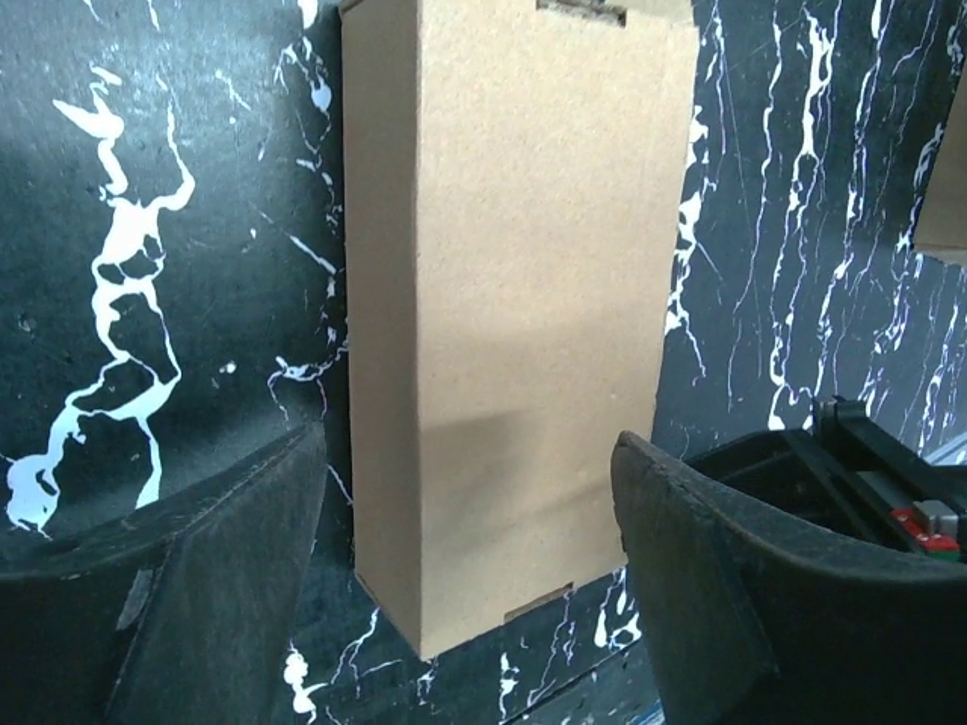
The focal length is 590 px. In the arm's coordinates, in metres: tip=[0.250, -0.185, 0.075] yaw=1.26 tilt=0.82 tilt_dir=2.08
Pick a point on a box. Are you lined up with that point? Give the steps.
Box: pixel (519, 127)
Where the gripper would land, going straight down: (445, 429)
Gap right in the image ≈ 0.021 m
Gap up in the image ≈ 0.075 m
Image right, in the arm's axes = (cos(yaw), sin(yaw)) = (cos(1.26), sin(1.26)) = (0.306, 0.952)
Image up, in the arm's axes = (-sin(yaw), cos(yaw)) = (-0.952, 0.306)
Move = gap right × image right + gap up × image up = 0.021 × (0.306, 0.952) + 0.075 × (-0.952, 0.306) = (-0.065, 0.043) m
Goal = tip + move = (0.250, -0.185) + (-0.065, 0.043) = (0.185, -0.142) m
Length of the move = √((-0.065)² + 0.043²) = 0.078 m
Lined up (within 0.02 m)? 0.078 ≥ 0.02, so no
